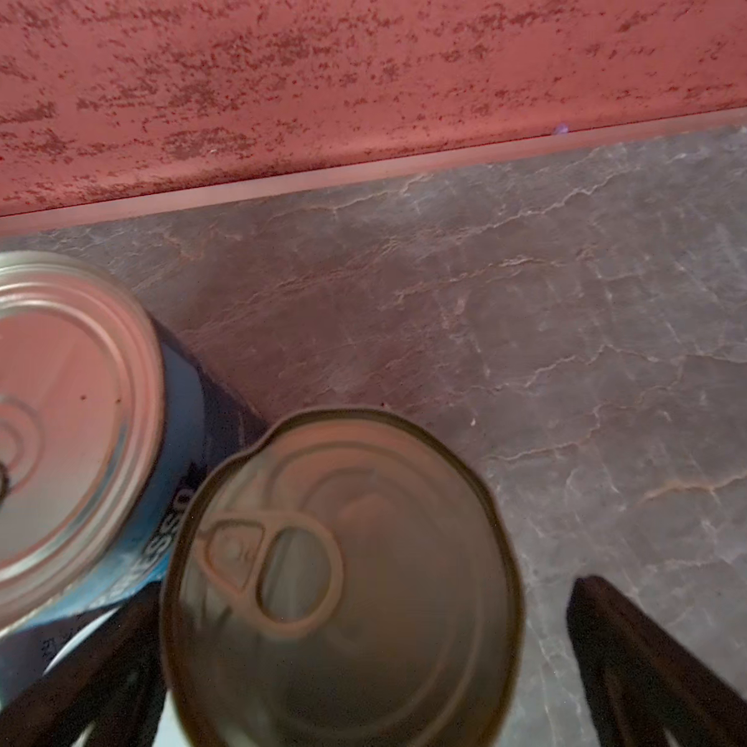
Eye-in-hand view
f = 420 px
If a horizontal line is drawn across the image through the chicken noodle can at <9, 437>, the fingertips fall below it.
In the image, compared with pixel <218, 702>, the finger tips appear higher.
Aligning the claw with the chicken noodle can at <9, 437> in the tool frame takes 0.084m to the left and 0.031m up.
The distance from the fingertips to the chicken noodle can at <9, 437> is 0.091m.
